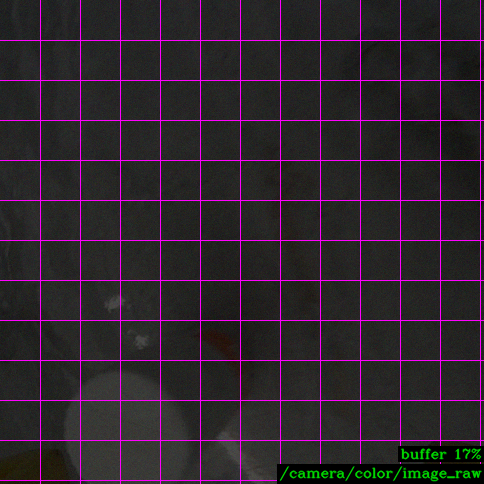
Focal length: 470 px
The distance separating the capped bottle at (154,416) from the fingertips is 5 cm.
